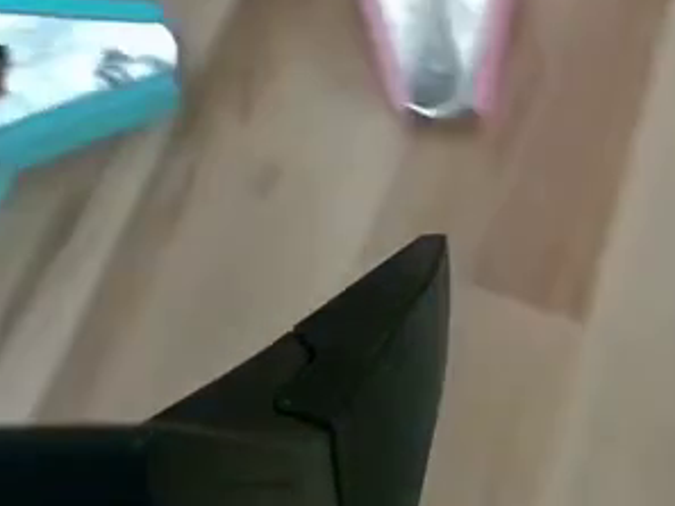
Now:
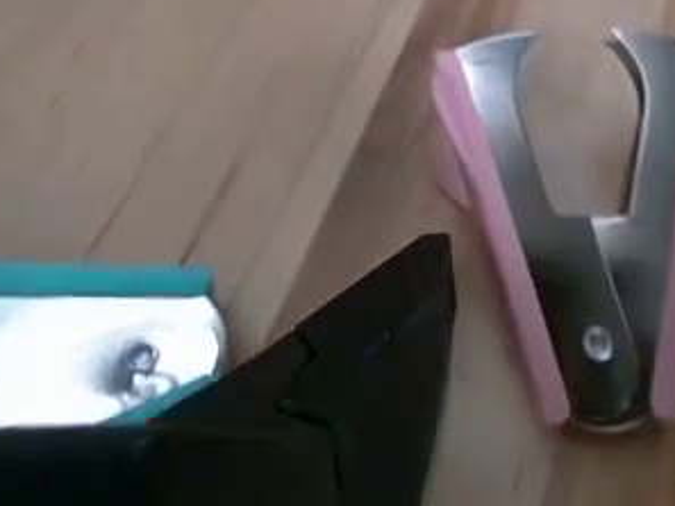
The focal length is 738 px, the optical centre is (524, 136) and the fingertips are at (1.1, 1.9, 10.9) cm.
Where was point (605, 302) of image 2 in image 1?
[442, 32]
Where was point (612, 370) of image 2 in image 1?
[444, 78]
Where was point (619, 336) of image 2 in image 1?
[451, 56]
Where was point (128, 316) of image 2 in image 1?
[105, 32]
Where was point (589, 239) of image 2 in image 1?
out of view
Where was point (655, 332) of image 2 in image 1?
[476, 54]
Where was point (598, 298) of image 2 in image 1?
[437, 29]
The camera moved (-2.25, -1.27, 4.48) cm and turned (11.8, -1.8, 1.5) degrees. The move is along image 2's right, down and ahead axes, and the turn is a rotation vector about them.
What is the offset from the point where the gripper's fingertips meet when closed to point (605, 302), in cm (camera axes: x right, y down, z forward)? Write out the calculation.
Same point in image 1: (442, 32)
Lens distortion: small
Without the rotation = (442, 32) rotated by (-11.8, 1.8, -1.5) degrees = (465, 187)
Parallax in x = 465 - 605 = -140 px
Pixels from centre = 465 - 524 = -59 px
Depth = (focal length * move right - pixels from centre * move ahead) / parallax = (738 * (-2.25) - (-59) * 4.48) / (-140) = (-1660.5 - (-264.32)) / (-140) = -1396.18 / (-140) = 10.0 cm
Right of the camera = (x - centre x) * depth / focal length = (605 - 524) * 10.0 / 738 = 1.1 cm
Down from the camera = (y - centre y) * depth / focal length = (302 - 136) * 10.0 / 738 = 2.2 cm
From the fingertips = (right, down, depth) - fingertips = (1.1, 2.2, 10.0) - (1.1, 1.9, 10.9) = (0.0, 0.3, -0.9) cm
Would closing now pinch that exact spot? yes
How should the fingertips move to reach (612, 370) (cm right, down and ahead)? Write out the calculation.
Same point in image 1: (444, 78)
Lens distortion: small
Without the rotation = (444, 78) rotated by (-11.8, 1.8, -1.5) degrees = (468, 232)
Parallax in x = 468 - 612 = -144 px
Pixels from centre = 468 - 524 = -56 px
Depth = (focal length * move right - pixels from centre * move ahead) / parallax = (738 * (-2.25) - (-56) * 4.48) / (-144) = (-1660.5 - (-250.88)) / (-144) = -1409.62 / (-144) = 9.8 cm
Right of the camera = (x - centre x) * depth / focal length = (612 - 524) * 9.8 / 738 = 1.2 cm
Down from the camera = (y - centre y) * depth / focal length = (370 - 136) * 9.8 / 738 = 3.1 cm
From the fingertips = (right, down, depth) - fingertips = (1.2, 3.1, 9.8) - (1.1, 1.9, 10.9) = (0.1, 1.2, -1.1) cm
Would closing now pinch that exact spot? yes
